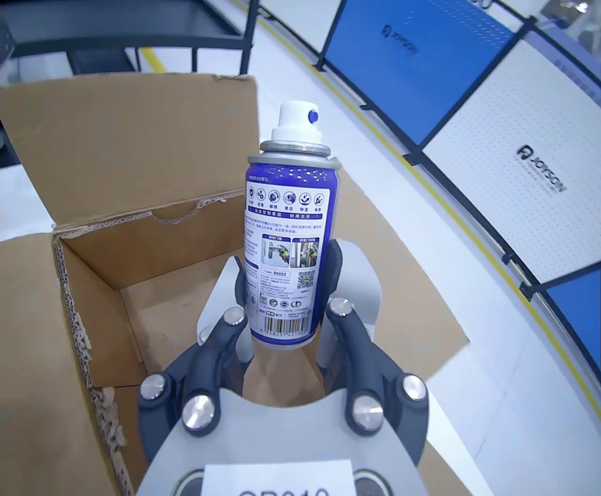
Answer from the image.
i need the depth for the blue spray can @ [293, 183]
Around 0.085 meters.

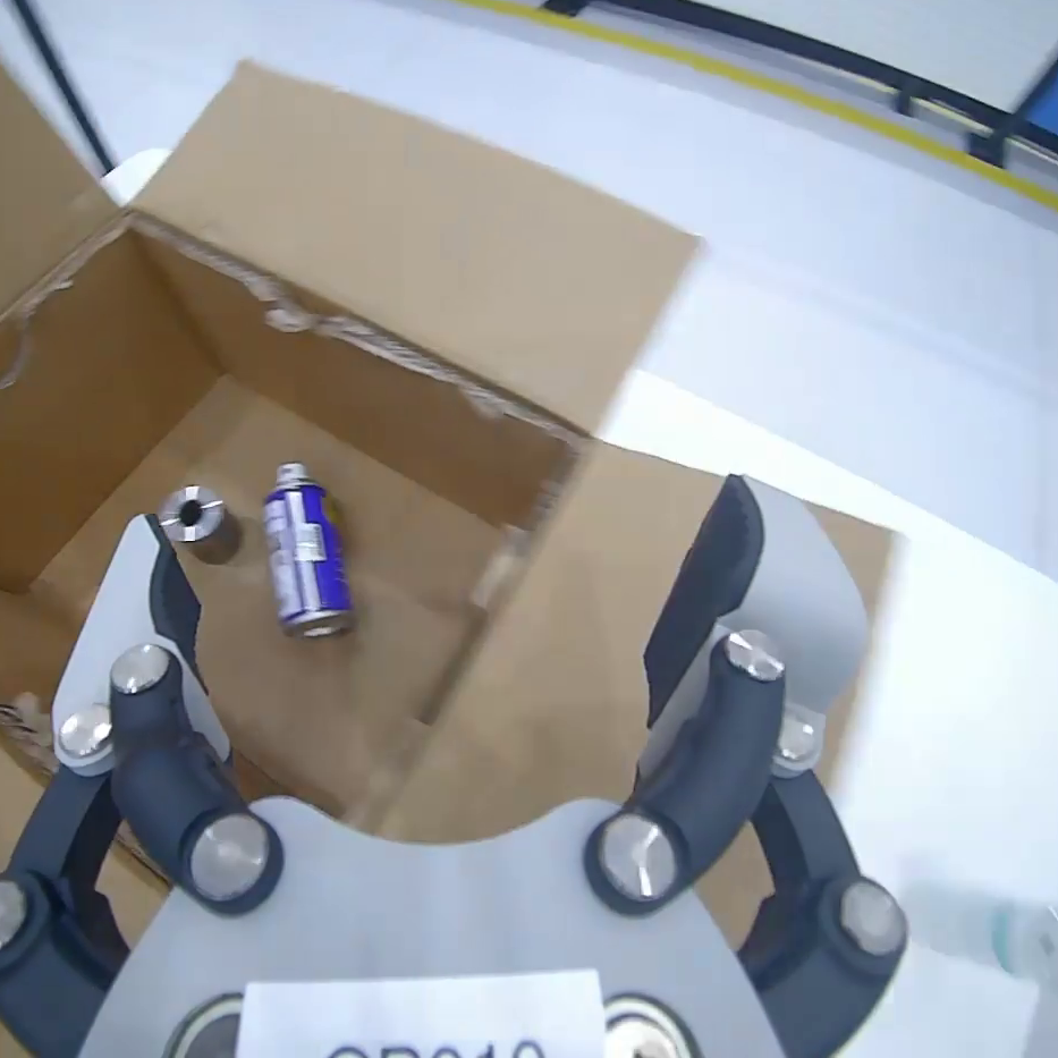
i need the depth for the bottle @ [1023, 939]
Around 0.232 meters.

